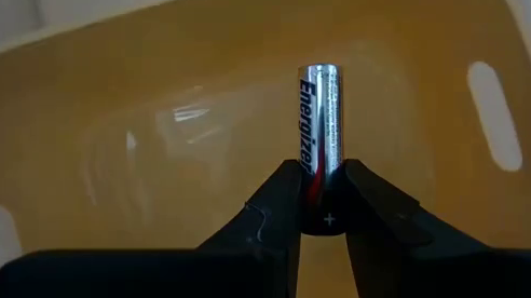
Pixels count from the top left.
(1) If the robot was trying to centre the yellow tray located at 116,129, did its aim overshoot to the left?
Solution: no
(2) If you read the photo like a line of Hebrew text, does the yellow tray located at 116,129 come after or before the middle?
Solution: after
